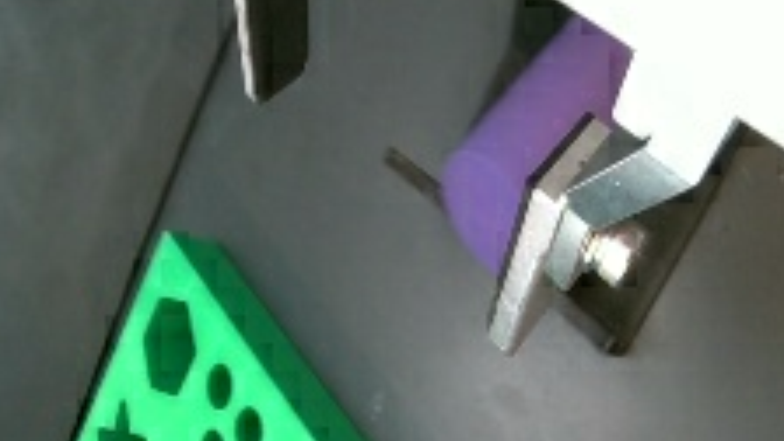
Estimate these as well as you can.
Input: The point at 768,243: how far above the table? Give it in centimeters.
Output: 0.0 centimeters.
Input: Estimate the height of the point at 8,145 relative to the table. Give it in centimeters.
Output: 9.2 centimeters.
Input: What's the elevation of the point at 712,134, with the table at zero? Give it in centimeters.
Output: 20.9 centimeters.
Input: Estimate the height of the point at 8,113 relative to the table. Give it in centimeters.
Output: 9.7 centimeters.
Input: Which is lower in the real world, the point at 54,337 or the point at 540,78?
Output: The point at 54,337.
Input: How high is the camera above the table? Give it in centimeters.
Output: 30.7 centimeters.
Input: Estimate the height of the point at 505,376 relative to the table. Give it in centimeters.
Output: 0.0 centimeters.
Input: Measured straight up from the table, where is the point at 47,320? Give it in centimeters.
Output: 4.2 centimeters.
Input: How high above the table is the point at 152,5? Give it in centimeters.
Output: 4.8 centimeters.
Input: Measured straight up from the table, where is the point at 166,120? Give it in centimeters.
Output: 2.0 centimeters.
